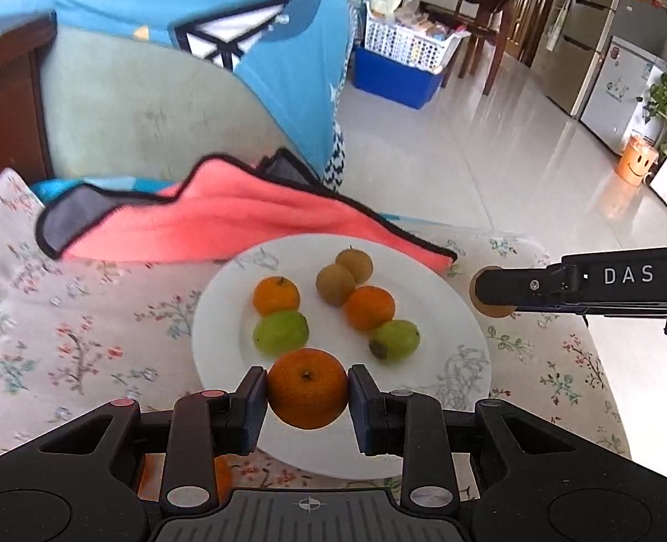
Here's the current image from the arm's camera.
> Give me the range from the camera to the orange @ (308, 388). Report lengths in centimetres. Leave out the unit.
13.3
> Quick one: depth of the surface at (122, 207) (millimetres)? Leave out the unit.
281
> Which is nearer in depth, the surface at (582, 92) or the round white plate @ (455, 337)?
round white plate @ (455, 337)
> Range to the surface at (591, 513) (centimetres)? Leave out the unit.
4.9
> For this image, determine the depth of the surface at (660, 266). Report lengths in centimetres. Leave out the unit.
11.0
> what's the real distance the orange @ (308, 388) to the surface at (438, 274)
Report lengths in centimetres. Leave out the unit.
26.0
